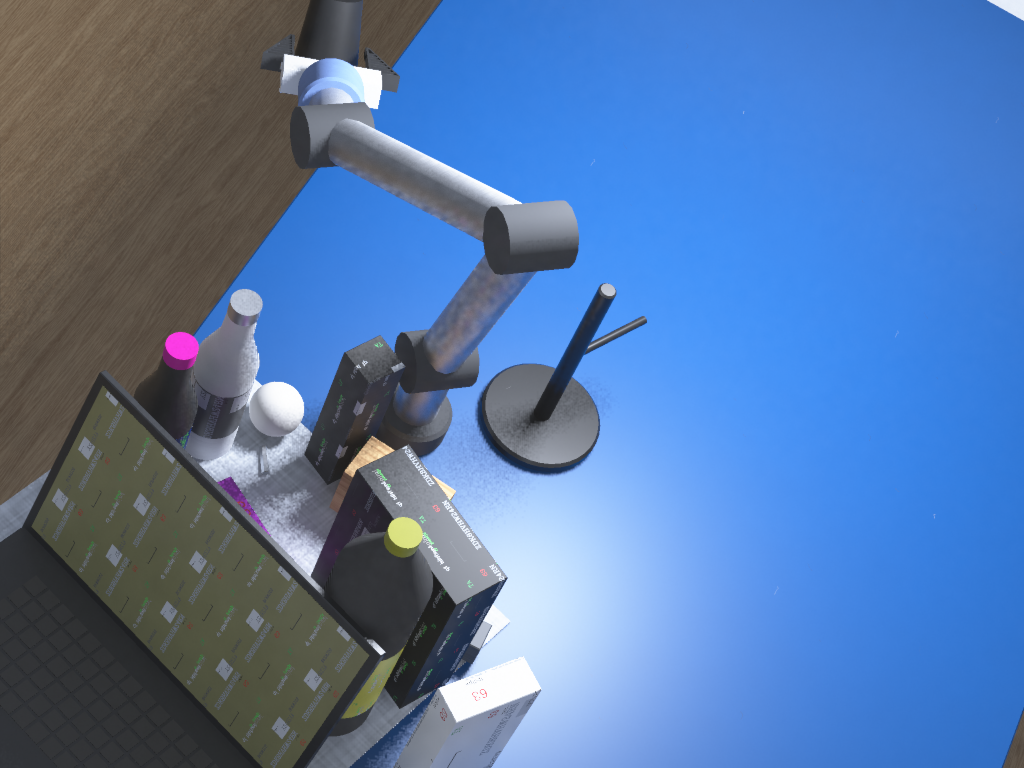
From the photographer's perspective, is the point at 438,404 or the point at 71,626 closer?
the point at 71,626

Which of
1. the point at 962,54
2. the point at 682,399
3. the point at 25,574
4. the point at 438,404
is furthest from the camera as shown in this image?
the point at 962,54

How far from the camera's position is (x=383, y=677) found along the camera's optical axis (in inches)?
83.12

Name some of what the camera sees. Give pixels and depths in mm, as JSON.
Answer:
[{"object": "bottle", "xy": [225, 377], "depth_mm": 2199}]

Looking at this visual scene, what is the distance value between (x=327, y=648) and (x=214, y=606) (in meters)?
0.13

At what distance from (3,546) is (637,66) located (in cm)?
101.3

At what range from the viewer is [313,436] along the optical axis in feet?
7.61

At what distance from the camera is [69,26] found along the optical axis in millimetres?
3690

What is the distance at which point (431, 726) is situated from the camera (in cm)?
208.6

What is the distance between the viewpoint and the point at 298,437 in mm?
2359

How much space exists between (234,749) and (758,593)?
59.0cm

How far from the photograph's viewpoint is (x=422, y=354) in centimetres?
227.3

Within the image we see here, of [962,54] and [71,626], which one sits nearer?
[71,626]

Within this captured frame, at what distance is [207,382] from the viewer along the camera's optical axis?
2.21m

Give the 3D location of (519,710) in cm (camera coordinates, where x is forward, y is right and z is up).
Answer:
(210.1, 0.7, -29.4)

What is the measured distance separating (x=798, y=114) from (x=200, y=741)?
3.713 feet

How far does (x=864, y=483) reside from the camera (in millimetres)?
2532

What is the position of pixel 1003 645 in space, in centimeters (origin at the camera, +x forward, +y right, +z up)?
(246.4, 51.8, -27.6)
